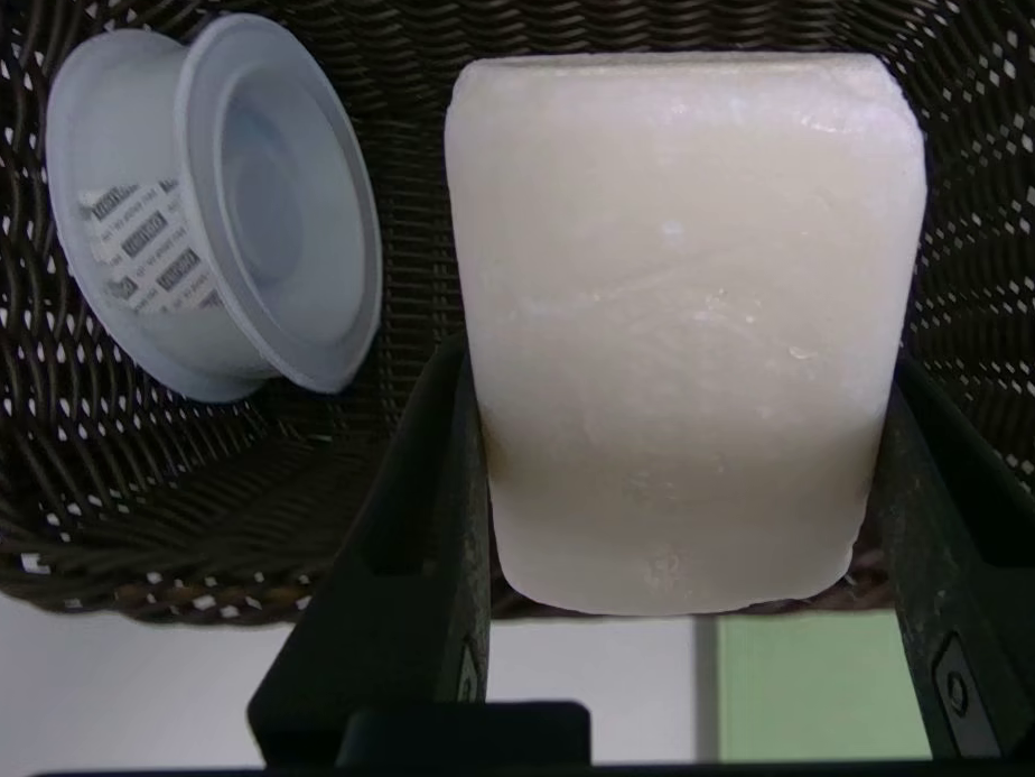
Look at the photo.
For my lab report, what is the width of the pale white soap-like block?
6cm.
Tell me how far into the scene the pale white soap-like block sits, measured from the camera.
10cm.
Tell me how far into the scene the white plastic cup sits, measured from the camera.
17cm.
